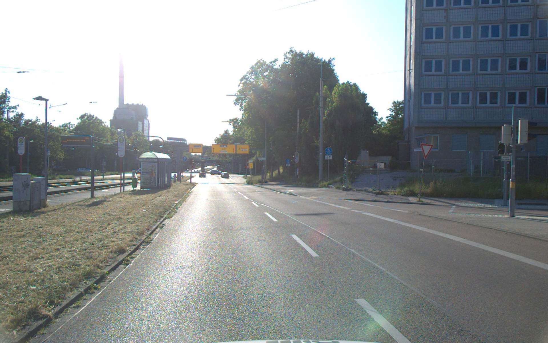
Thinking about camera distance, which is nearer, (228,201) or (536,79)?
(228,201)

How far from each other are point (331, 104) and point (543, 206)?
1130 inches

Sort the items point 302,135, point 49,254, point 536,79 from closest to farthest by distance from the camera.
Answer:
point 49,254 < point 536,79 < point 302,135

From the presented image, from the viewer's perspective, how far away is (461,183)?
27.5 meters

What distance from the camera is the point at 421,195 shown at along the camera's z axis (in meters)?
26.1

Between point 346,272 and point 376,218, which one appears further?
point 376,218

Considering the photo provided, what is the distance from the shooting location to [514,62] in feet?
129

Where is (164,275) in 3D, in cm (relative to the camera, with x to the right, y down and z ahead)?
(-169, 149, 679)

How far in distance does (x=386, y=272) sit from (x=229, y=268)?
2.42 metres

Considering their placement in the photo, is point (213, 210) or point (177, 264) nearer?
point (177, 264)

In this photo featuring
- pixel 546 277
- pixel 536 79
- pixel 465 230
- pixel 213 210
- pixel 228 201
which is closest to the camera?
pixel 546 277

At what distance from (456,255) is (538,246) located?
1.90 meters

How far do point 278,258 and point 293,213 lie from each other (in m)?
8.34

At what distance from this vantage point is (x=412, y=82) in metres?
44.9

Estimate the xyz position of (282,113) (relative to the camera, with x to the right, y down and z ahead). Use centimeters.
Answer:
(67, -907, 7943)

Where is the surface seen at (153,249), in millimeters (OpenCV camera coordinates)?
(-2496, 1521, 9170)

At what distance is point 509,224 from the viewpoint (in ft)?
39.4

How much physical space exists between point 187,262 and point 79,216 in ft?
30.2

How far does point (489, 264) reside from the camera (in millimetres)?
7482

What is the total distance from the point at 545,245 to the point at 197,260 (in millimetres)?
6670

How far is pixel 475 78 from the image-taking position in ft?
130

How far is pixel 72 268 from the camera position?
6.84m

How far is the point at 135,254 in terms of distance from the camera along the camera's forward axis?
8.49m
